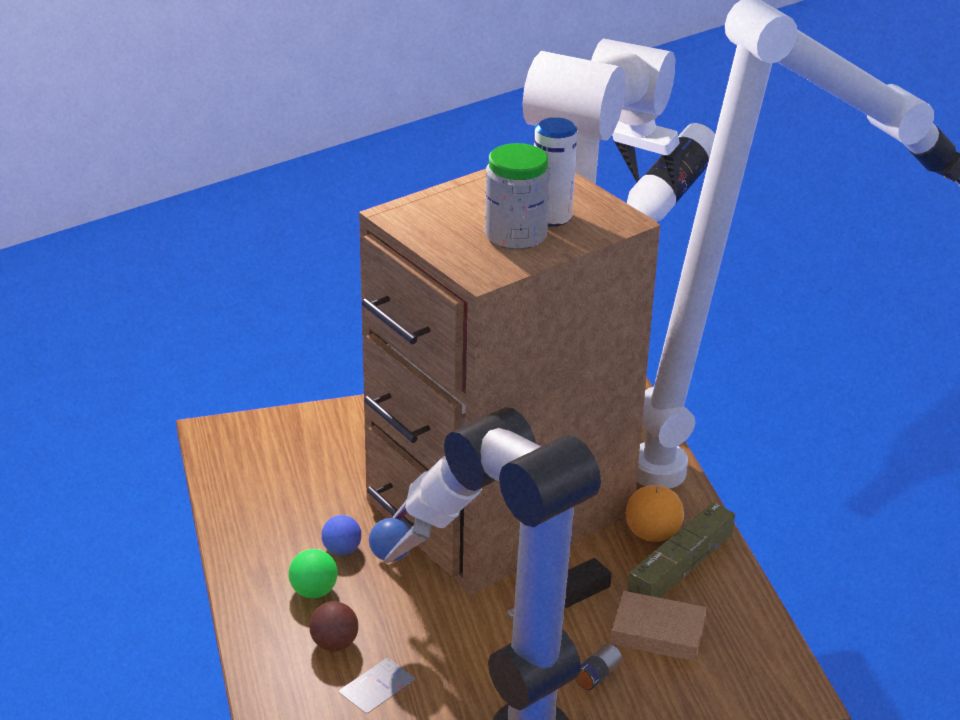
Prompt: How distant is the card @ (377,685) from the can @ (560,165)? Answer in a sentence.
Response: A string stretched from the can @ (560,165) to the card @ (377,685) would measure 0.70 metres.

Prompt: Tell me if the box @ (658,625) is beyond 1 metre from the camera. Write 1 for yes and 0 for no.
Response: 1

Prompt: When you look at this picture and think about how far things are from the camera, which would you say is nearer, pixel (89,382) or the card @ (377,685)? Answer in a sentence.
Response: Of the two, pixel (89,382) and the card @ (377,685), the one nearest the camera is the card @ (377,685).

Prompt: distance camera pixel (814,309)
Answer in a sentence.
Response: Pixel (814,309) appears at a camera distance of 4.12 metres.

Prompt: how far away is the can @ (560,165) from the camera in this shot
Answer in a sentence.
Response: Relative to the camera, the can @ (560,165) sits at a depth of 2.09 metres.

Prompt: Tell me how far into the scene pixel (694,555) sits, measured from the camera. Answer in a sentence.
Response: In this image, the depth of pixel (694,555) is roughly 2.31 metres.

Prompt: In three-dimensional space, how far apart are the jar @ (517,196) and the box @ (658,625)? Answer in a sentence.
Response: Measured in 3D, the distance from the jar @ (517,196) to the box @ (658,625) is 0.60 metres.

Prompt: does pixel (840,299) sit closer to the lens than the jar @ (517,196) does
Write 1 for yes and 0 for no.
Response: 0

